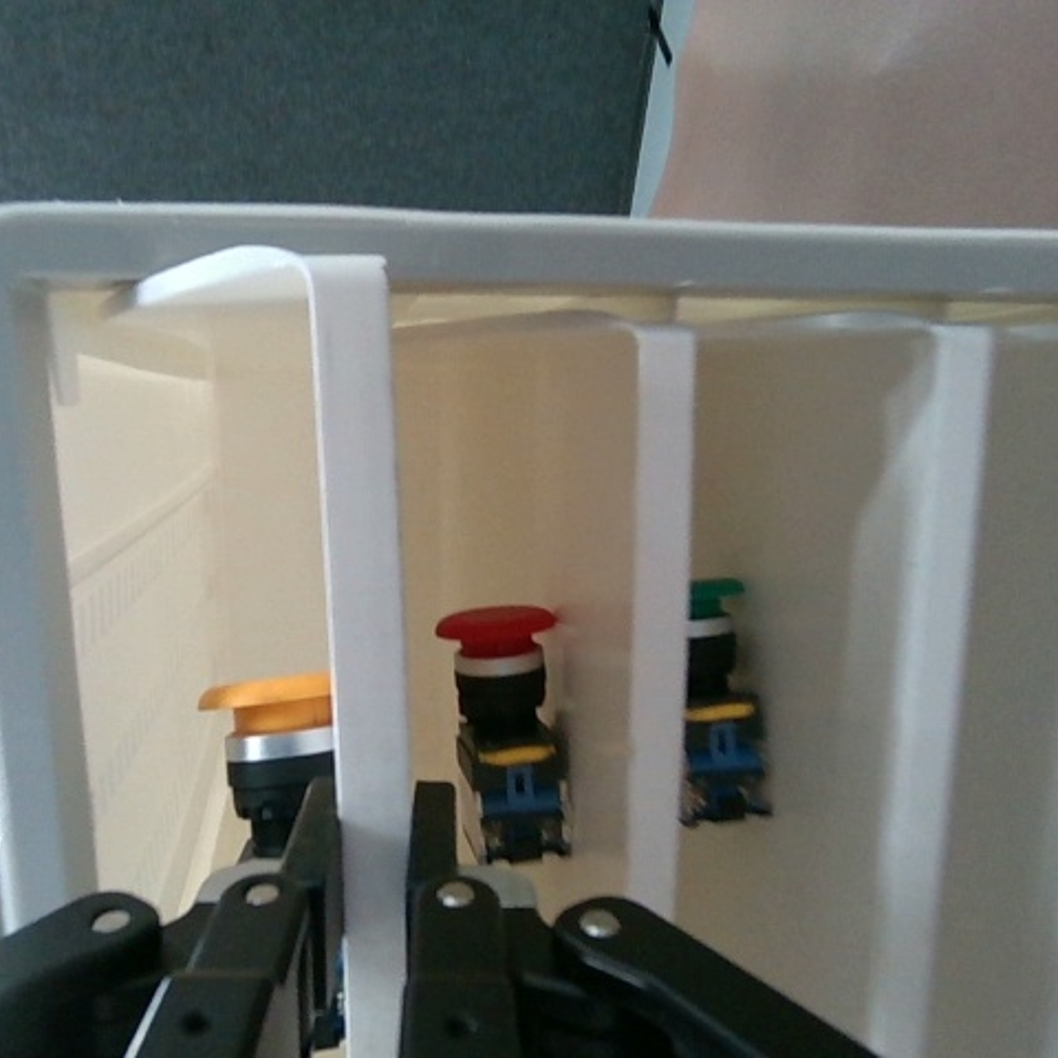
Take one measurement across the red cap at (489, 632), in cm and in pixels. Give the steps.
Actual size ≈ 3.2 cm
Endpoints: (437, 632), (541, 632)
Size in the image = 541 − 437 = 104 px
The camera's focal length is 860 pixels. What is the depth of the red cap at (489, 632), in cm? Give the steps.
Depth = focal length × actual size ÷ size in the image = 860 × 3.2 ÷ 104 = 26.5 cm
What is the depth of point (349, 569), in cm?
13.6
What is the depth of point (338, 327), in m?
0.130
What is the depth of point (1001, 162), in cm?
28.6
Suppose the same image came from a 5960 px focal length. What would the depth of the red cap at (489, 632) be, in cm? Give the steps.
Depth = focal length × actual size ÷ size in the image = 5960 × 3.2 ÷ 104 = 183.4 cm
